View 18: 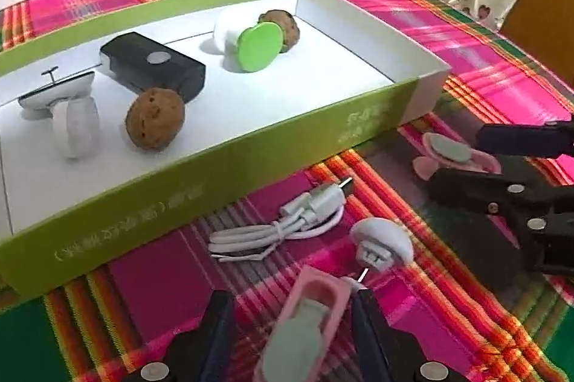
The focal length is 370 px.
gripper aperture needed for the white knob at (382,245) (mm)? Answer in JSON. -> {"value_mm": 20}
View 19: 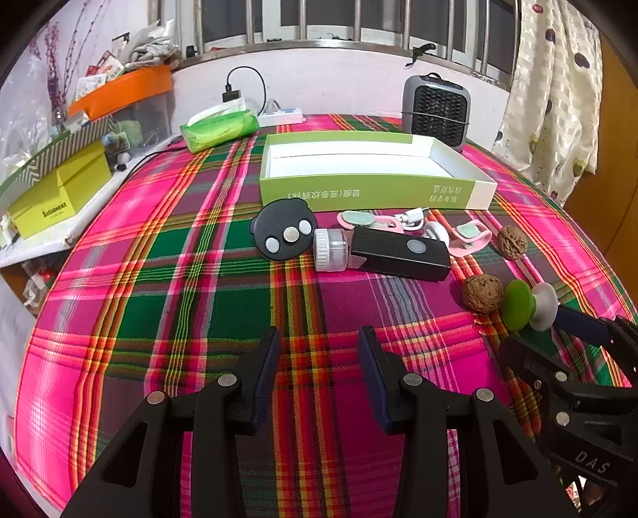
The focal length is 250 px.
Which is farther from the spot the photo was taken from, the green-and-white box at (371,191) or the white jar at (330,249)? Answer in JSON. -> {"value": "green-and-white box"}
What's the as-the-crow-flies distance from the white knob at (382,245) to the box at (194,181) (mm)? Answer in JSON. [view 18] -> {"value_mm": 70}
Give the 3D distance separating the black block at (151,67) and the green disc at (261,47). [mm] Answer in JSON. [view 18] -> {"value_mm": 67}
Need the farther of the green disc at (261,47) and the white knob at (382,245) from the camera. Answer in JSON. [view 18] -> {"value": "green disc"}
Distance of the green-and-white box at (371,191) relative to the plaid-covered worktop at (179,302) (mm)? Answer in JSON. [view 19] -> {"value_mm": 169}
